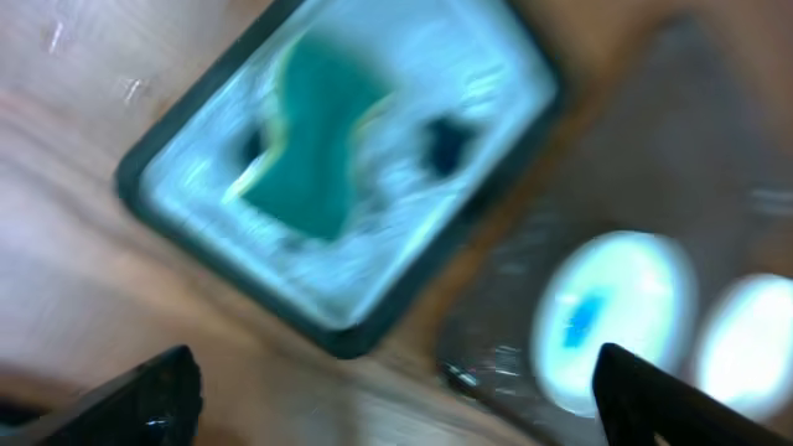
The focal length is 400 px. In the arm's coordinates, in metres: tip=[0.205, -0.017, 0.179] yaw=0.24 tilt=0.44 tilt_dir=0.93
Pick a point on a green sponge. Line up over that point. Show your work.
Green sponge: at (299, 185)
Where the gripper would land: (299, 226)
Gap right in the image ≈ 0.001 m
Gap up in the image ≈ 0.028 m
Image right, in the arm's axes = (cos(yaw), sin(yaw)) = (cos(0.24), sin(0.24)) = (0.971, 0.238)
Image up, in the arm's axes = (-sin(yaw), cos(yaw)) = (-0.238, 0.971)
Move = gap right * image right + gap up * image up = 0.001 * (0.971, 0.238) + 0.028 * (-0.238, 0.971) = (-0.006, 0.027) m
Target = tip + move = (0.205, -0.017) + (-0.006, 0.027) = (0.199, 0.010) m
Length of the move = sqrt((-0.006)^2 + 0.027^2) = 0.028 m
Lined up before the move (within 0.02 m)? 0.028 >= 0.02, so no
